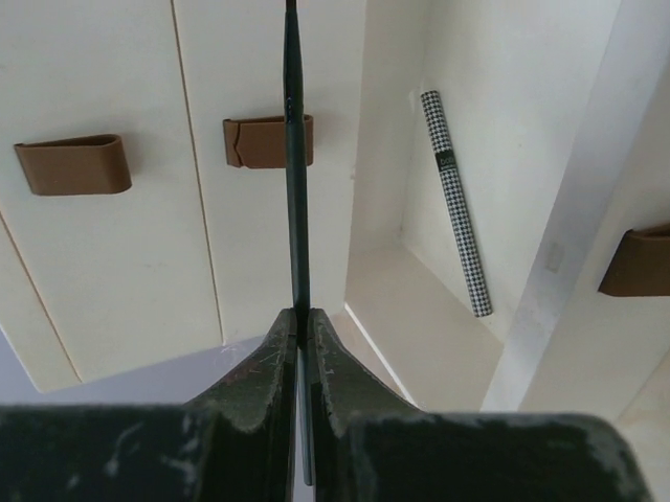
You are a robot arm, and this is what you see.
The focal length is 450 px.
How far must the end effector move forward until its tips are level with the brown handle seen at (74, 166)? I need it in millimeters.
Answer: Approx. 51 millimeters.
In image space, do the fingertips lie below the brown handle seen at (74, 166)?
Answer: Yes.
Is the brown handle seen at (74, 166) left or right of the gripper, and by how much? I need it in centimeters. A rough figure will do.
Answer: 9 centimeters left.
